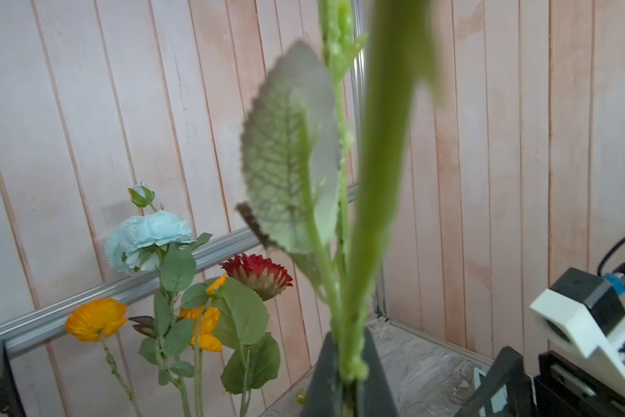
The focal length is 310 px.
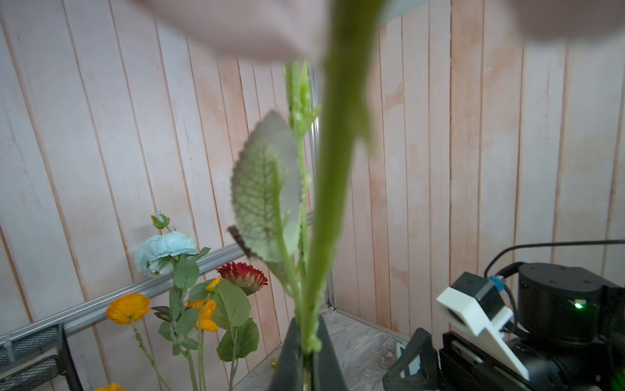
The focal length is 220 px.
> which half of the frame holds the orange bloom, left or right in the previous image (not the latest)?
Left.
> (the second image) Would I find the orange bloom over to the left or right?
Left.
